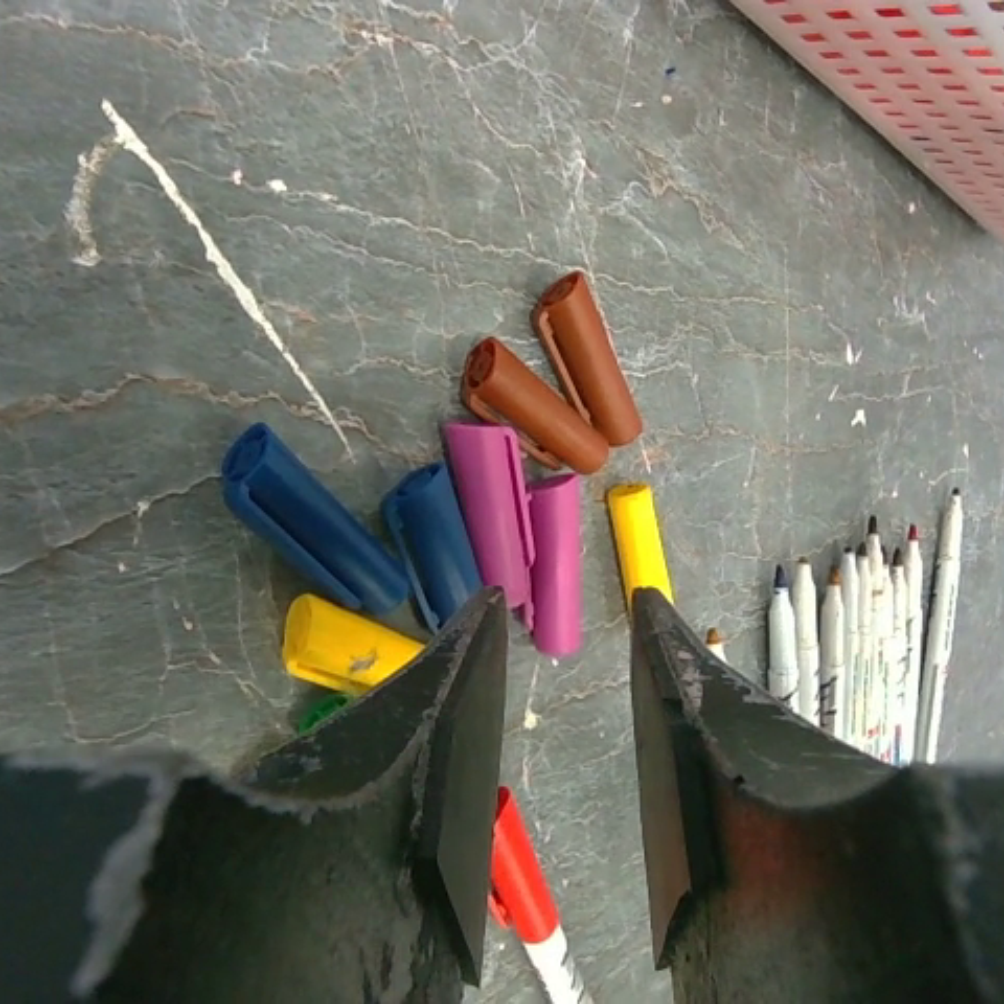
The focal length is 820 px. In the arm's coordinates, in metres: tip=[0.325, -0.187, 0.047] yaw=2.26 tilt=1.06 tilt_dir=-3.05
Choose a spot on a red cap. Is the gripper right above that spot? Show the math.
Red cap: pixel (517, 900)
Spot straight below the gripper: (445, 582)
Gap right in the picture: about 0.014 m
Gap up in the picture: about -0.075 m
Picture right, in the arm's axes = (cos(yaw), sin(yaw)) = (cos(2.26), sin(2.26)) = (-0.636, 0.772)
Picture up, in the arm's axes = (-sin(yaw), cos(yaw)) = (-0.772, -0.636)
Move = gap right * picture right + gap up * picture up = 0.014 * (-0.636, 0.772) + (-0.075) * (-0.772, -0.636) = (0.049, 0.059) m
Target = tip + move = (0.325, -0.187) + (0.049, 0.059) = (0.374, -0.128) m
Distance to move = sqrt(0.049^2 + 0.059^2) = 0.077 m
Lined up (within 0.02 m)? 0.077 >= 0.02, so no
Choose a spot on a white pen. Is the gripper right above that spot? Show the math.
White pen: pixel (950, 538)
Spot straight below the gripper: (445, 582)
Gap right in the picture: about 0.267 m
Gap up in the picture: about -0.013 m (as if seen from straight overhead; perspective puts the point's pixel above the landing spot)
Picture right, in the arm's axes = (cos(yaw), sin(yaw)) = (cos(2.26), sin(2.26)) = (-0.636, 0.772)
Picture up, in the arm's axes = (-sin(yaw), cos(yaw)) = (-0.772, -0.636)
Move = gap right * picture right + gap up * picture up = 0.267 * (-0.636, 0.772) + (-0.013) * (-0.772, -0.636) = (-0.160, 0.214) m
Target = tip + move = (0.325, -0.187) + (-0.160, 0.214) = (0.165, 0.027) m
Distance to move = sqrt((-0.160)^2 + 0.214^2) = 0.267 m
Lined up (within 0.02 m)? 0.267 >= 0.02, so no
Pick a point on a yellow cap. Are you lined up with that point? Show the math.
Yellow cap: pixel (337, 649)
Spot straight below the gripper: (445, 582)
Gap right in the picture: about -0.031 m
Gap up in the picture: about -0.007 m
Picture right, in the arm's axes = (cos(yaw), sin(yaw)) = (cos(2.26), sin(2.26)) = (-0.636, 0.772)
Picture up, in the arm's axes = (-sin(yaw), cos(yaw)) = (-0.772, -0.636)
Move = gap right * picture right + gap up * picture up = -0.031 * (-0.636, 0.772) + (-0.007) * (-0.772, -0.636) = (0.025, -0.019) m
Target = tip + move = (0.325, -0.187) + (0.025, -0.019) = (0.350, -0.206) m
Distance to move = sqrt(0.025^2 + (-0.019)^2) = 0.031 m
Lined up (within 0.02 m)? 0.031 >= 0.02, so no
